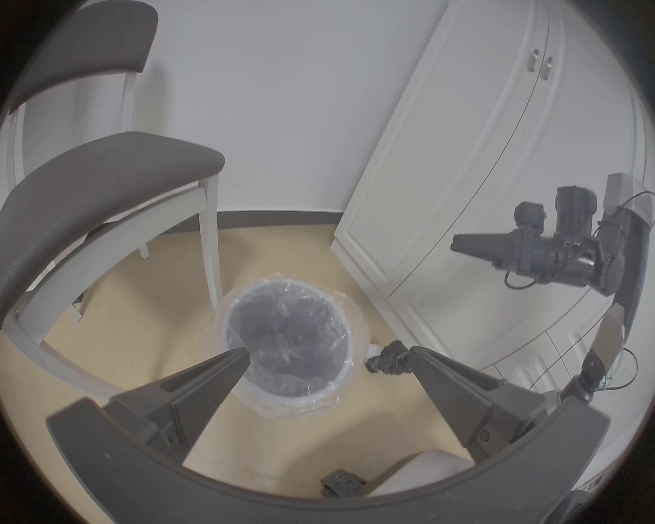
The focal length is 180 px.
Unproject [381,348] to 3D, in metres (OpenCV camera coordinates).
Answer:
(0.173, 0.276, 0.515)

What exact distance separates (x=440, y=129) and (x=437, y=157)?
3.68 inches

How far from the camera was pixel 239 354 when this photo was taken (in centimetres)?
8.3

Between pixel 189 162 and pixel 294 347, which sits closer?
pixel 189 162

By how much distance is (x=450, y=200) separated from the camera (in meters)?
0.428

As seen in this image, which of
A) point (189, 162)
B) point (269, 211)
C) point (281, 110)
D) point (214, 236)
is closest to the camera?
point (189, 162)

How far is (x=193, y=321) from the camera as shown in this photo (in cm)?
41.3

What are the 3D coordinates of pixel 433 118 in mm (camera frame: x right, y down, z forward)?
(330, -448, 401)

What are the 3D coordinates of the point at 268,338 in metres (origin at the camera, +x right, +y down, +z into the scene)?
(-0.138, 0.182, 0.387)

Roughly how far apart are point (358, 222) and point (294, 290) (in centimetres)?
47.8

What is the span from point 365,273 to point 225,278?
0.549 m

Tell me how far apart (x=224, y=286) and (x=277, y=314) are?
30.2cm

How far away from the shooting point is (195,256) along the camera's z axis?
56.8 cm

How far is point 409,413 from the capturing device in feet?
1.424

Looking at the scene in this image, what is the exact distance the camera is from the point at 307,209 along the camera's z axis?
925 millimetres

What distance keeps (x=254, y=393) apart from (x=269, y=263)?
543 mm

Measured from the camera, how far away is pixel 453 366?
60mm

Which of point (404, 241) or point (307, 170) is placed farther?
point (307, 170)

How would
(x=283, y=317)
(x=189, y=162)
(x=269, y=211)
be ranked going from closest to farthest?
(x=189, y=162)
(x=283, y=317)
(x=269, y=211)

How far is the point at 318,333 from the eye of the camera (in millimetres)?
353

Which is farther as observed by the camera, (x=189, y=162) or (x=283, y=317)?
(x=283, y=317)

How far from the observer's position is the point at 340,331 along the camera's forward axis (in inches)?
12.79

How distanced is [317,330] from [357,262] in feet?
1.551
